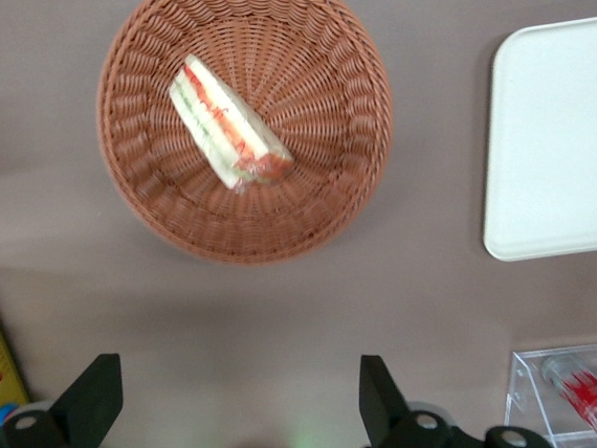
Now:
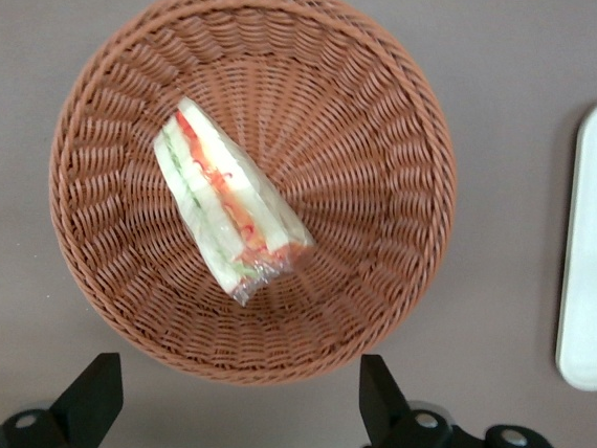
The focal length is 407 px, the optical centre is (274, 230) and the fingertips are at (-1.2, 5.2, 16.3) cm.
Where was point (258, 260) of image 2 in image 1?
[249, 165]
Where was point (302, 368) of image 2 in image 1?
[289, 250]
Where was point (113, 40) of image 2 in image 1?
[134, 14]
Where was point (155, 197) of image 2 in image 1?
[173, 132]
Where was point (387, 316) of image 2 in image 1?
[347, 209]
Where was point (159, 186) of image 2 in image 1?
[175, 124]
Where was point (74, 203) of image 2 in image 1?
[116, 139]
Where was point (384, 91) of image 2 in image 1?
[337, 39]
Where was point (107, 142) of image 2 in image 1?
[134, 92]
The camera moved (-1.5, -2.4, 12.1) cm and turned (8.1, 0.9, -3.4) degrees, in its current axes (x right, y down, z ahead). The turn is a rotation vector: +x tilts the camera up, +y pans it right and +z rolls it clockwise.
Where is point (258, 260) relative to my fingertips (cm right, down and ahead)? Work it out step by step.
Same point in image 1: (249, 165)
Lens distortion: small
Corrected for the turn = (249, 165) rotated by (-8.1, -0.9, 3.4) degrees = (245, 221)
Parallax in y = 221 - 260 = -39 px
Pixels from centre = 221 - 230 = -9 px
Depth = (focal length * move down - pixels from centre * move ahead) / parallax = (407 * (-2.4) - (-9) * 12.1) / (-39) = (-976.8 - (-108.9)) / (-39) = -867.9 / (-39) = 22.3 cm
Right of the camera = (x - centre x) * depth / focal length = (258 - 274) * 22.3 / 407 = -0.9 cm
Down from the camera = (y - centre y) * depth / focal length = (260 - 230) * 22.3 / 407 = 1.6 cm
Offset = (right, down, depth) - fingertips = (-0.9, 1.6, 22.3) - (-1.2, 5.2, 16.3) = (0.3, -3.6, 6.0) cm
Between the fingers? no
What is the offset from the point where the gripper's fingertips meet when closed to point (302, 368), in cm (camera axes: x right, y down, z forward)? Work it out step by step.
Same point in image 1: (289, 250)
Lens distortion: small
Corrected for the turn = (289, 250) rotated by (-8.1, -0.9, 3.4) degrees = (280, 309)
Parallax in y = 309 - 368 = -59 px
Pixels from centre = 309 - 230 = 79 px
Depth = (focal length * move down - pixels from centre * move ahead) / parallax = (407 * (-2.4) - 79 * 12.1) / (-59) = (-976.8 - 955.9) / (-59) = -1932.7 / (-59) = 32.8 cm
Right of the camera = (x - centre x) * depth / focal length = (302 - 274) * 32.8 / 407 = 2.3 cm
Down from the camera = (y - centre y) * depth / focal length = (368 - 230) * 32.8 / 407 = 11.1 cm
Offset = (right, down, depth) - fingertips = (2.3, 11.1, 32.8) - (-1.2, 5.2, 16.3) = (3.5, 5.9, 16.5) cm
Between the fingers? no
